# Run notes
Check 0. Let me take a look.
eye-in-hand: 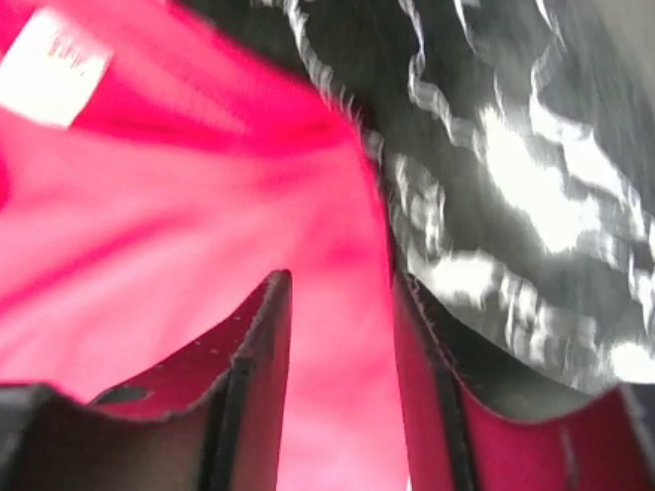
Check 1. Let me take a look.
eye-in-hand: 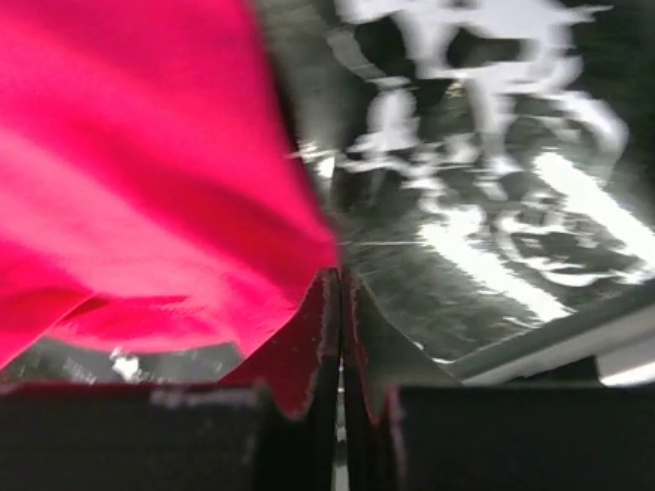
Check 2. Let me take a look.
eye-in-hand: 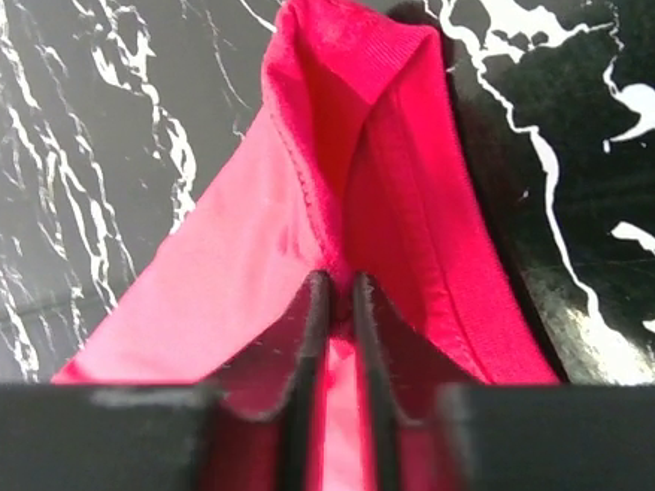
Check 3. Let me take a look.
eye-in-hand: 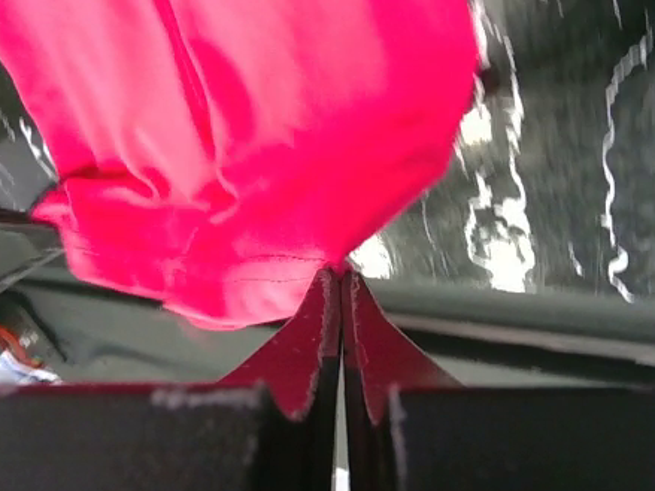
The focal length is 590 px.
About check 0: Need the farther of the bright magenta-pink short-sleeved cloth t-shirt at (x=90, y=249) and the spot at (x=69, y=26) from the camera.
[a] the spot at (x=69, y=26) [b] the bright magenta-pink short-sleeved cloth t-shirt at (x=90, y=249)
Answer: [b]
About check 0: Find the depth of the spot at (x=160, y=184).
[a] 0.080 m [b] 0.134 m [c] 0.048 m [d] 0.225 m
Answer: [d]
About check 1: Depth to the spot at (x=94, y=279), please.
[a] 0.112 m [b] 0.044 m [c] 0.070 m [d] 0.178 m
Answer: [d]
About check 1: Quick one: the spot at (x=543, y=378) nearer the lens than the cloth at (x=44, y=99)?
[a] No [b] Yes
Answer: [a]
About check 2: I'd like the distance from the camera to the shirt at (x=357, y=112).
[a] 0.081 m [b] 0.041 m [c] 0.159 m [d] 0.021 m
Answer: [c]
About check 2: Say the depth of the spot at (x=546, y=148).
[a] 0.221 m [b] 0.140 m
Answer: [b]
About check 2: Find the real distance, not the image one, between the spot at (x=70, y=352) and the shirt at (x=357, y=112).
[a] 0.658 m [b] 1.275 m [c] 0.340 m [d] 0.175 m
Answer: [c]
